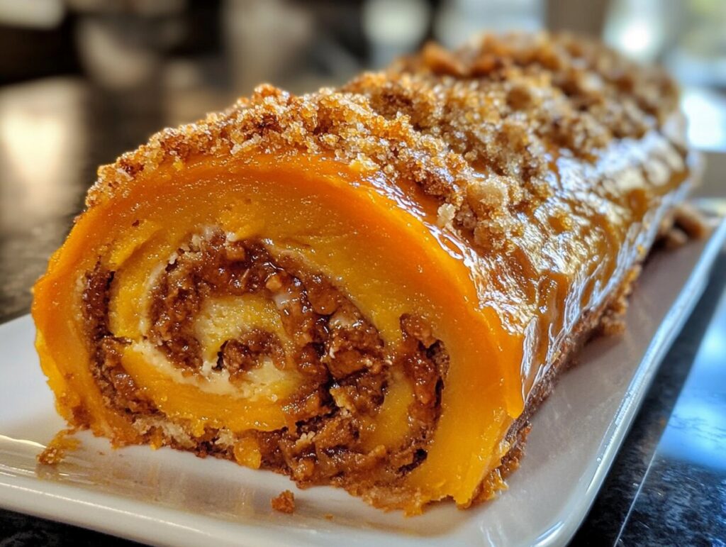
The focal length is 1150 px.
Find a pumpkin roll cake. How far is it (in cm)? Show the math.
Pixel: (368, 268)
Edges: (48, 380), (683, 151)
Size in pixels = √((683 − 48)² + (380 − 151)²) = 675 px
Real size ≈ 16.5 cm
Depth = focal length × real size / size in pixels = 1150 × 16.5 / 675 = 28.1 cm
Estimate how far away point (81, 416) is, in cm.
29.7
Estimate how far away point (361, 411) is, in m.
0.279
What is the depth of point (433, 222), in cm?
26.2
